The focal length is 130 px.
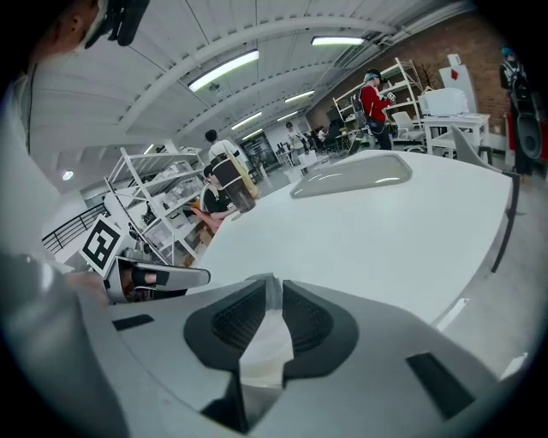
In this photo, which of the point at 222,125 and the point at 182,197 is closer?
the point at 182,197

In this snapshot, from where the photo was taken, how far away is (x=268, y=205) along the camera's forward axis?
484mm

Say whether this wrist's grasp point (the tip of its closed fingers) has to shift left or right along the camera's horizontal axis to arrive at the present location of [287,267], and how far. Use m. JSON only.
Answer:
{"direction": "right", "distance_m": 0.030}

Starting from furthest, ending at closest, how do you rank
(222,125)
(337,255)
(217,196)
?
(222,125), (217,196), (337,255)

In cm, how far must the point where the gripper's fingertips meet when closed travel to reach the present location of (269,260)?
13.2

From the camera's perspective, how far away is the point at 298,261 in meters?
0.202

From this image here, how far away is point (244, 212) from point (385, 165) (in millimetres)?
537

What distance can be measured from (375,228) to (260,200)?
1.556 feet

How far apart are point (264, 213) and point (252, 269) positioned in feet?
0.758

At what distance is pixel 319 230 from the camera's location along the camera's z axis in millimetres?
238

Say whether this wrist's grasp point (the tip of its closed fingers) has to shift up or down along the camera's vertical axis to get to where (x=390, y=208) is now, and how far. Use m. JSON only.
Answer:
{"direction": "up", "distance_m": 0.069}

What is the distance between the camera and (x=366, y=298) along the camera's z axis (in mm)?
109

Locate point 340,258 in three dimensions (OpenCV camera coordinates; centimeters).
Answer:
(9.6, 5.9, 16.7)

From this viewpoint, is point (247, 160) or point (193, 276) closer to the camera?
point (193, 276)

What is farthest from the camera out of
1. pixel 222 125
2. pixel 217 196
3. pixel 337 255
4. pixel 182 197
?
pixel 222 125

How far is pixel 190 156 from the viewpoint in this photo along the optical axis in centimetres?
247.4

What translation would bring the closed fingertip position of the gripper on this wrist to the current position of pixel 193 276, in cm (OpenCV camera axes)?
(-10.7, 3.3, 5.3)

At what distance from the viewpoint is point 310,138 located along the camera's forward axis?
17.836ft

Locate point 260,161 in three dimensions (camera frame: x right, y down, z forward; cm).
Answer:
(-53.4, -242.9, 532.3)

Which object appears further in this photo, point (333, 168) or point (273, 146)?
point (273, 146)

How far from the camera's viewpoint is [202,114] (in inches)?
105.22

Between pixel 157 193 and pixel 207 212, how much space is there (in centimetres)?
123.3

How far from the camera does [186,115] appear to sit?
7.622 ft

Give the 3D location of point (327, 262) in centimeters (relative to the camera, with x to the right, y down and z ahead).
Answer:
(7.9, 6.5, 17.4)

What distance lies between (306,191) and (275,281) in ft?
1.009

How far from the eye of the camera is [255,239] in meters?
0.325
